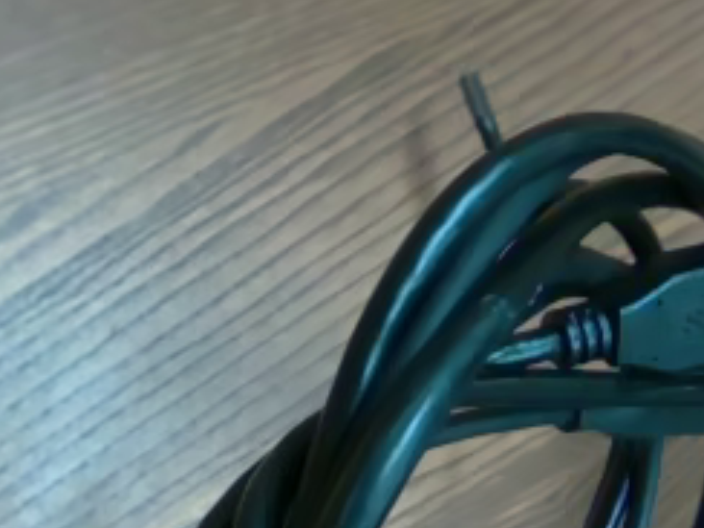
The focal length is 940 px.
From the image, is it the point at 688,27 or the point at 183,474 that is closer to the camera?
the point at 183,474

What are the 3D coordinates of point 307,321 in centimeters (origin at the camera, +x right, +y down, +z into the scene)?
(-1.8, 2.2, 35.8)

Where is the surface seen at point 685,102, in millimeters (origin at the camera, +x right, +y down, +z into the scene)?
(159, -77, 464)

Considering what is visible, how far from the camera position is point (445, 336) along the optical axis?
0.344 feet

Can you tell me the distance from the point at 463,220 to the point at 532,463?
282 mm

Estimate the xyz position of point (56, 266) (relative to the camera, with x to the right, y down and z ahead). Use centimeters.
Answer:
(-10.6, 0.1, 32.9)

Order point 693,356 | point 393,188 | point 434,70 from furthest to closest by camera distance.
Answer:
point 434,70 > point 393,188 > point 693,356

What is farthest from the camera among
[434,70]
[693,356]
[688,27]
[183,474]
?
[688,27]

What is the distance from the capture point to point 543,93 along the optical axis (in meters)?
0.435

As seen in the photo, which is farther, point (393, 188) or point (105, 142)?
point (393, 188)

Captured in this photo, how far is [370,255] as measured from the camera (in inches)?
14.82

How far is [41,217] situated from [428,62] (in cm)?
18.2

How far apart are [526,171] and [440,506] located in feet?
0.854

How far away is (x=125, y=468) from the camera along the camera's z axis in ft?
1.036

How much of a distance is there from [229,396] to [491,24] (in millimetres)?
215

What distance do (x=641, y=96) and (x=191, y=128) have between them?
22.0cm

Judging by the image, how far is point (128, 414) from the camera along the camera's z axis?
322mm

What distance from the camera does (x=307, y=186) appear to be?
376 mm

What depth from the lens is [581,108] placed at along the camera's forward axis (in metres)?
0.440

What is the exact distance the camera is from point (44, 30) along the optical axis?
1.170 feet

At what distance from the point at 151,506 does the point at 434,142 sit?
7.55 inches

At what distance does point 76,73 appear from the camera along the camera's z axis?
0.356 m
